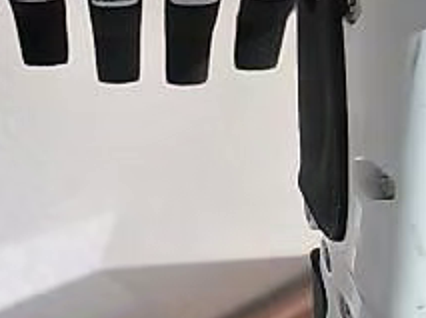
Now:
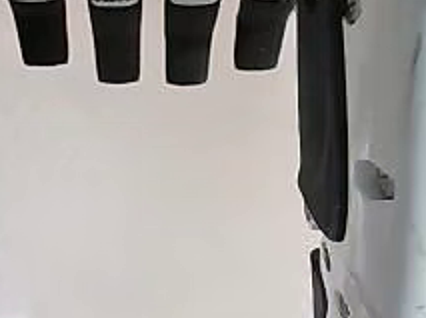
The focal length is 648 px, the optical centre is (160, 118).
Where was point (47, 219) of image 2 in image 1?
[111, 124]
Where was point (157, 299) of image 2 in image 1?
[232, 180]
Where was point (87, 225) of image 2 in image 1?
[150, 123]
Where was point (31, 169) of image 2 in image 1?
[85, 81]
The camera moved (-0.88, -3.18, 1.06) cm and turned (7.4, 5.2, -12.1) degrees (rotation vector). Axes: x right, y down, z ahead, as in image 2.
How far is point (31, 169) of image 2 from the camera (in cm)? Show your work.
Same point in image 1: (85, 81)
Lens distortion: small
Corrected for the turn = (85, 81) rotated by (-7.4, -5.2, 12.1) degrees = (26, 143)
Disparity in y = 143 - 169 = -26 px
Pixels from centre = 143 - 118 = 25 px
Depth = (focal length × move down - pixels from centre × move ahead) / disparity = (648 × (-3.18) - 25 × 1.06) / (-26) = (-2060.64 - 26.5) / (-26) = -2087.14 / (-26) = 80.3 cm
